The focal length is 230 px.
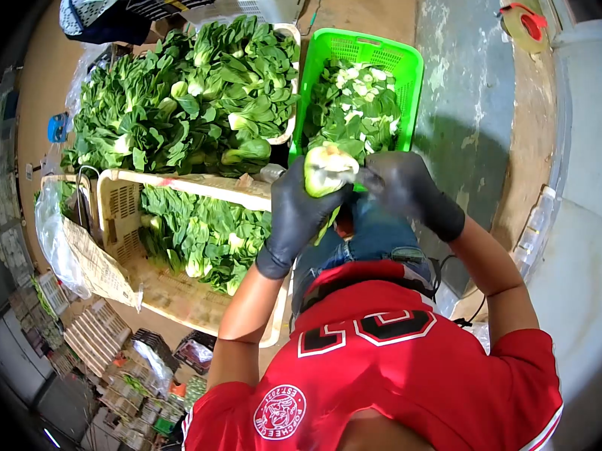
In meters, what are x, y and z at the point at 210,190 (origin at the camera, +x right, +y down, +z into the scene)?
(-0.203, -0.078, 0.487)

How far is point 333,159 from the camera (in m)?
0.24

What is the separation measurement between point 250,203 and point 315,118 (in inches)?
25.72

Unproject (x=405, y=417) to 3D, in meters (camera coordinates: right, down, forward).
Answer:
(0.080, 0.154, 0.122)

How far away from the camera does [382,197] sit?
0.27m

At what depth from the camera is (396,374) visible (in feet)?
0.52

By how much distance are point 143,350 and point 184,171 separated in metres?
2.39

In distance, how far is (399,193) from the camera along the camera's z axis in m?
0.25

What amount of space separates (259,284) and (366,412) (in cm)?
20.4

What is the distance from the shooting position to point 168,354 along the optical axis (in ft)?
6.58

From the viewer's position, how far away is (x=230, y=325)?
0.32m

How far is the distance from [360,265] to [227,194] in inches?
12.17

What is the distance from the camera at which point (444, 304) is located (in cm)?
55.4

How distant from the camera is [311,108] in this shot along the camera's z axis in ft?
3.01

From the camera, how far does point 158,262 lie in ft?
2.74

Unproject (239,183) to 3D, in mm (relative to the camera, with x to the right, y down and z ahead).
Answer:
(-139, -94, 505)
